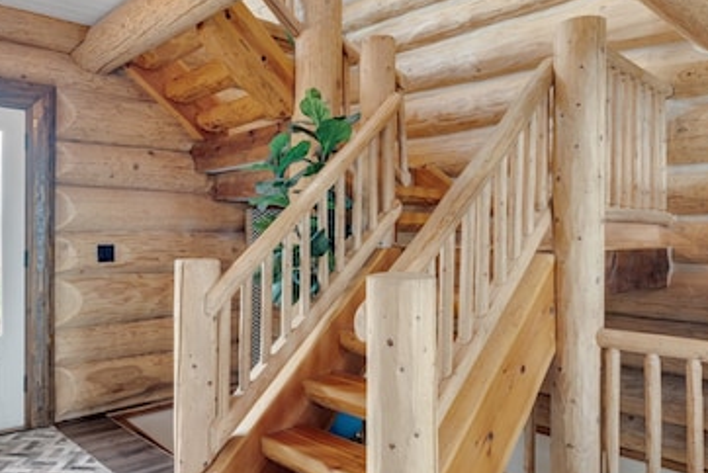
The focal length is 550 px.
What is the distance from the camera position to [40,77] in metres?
3.55

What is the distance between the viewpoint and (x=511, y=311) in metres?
2.29

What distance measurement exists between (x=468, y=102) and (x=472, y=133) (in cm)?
21

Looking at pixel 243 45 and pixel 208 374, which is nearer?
pixel 208 374

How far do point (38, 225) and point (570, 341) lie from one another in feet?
10.7

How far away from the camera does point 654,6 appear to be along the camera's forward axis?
2.44m

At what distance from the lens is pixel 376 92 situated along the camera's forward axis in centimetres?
317

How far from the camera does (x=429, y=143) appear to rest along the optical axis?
4.05 meters

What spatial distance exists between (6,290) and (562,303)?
3308 millimetres

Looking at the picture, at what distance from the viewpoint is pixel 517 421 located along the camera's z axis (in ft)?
7.33

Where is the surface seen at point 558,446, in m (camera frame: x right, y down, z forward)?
(0.84, 0.90, 2.50)

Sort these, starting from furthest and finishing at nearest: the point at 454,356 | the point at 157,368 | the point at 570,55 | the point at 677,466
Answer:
the point at 157,368, the point at 677,466, the point at 570,55, the point at 454,356

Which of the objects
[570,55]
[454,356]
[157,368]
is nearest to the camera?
[454,356]

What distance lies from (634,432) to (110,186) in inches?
145

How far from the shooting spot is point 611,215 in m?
2.67

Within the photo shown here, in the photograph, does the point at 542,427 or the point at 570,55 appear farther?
the point at 542,427

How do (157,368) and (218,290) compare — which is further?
(157,368)

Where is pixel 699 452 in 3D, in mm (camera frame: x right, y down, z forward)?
(1330, 856, 2403)

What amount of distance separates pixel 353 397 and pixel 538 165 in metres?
1.31

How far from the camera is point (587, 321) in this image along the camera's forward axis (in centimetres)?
246

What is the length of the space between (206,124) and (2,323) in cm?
210

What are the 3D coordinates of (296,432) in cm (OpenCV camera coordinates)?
(-27, 90, 249)

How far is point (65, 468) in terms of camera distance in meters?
2.92
